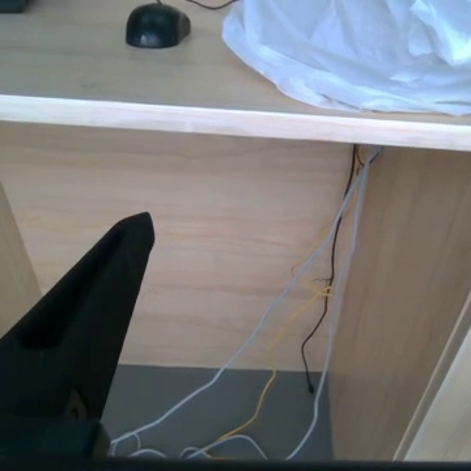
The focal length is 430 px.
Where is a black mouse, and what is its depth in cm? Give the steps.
Location: (156, 24)
Opposite edges: (127, 25), (190, 25)
Apparent size = 190 - 127 = 63 px
Physical size ≈ 6.5 cm
Distance from the camera = focal length * physical size / apparent size = 430 * 6.5 / 63 = 44.4 cm
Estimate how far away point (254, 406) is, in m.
1.130
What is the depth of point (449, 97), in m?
0.286
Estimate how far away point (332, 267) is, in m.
0.962
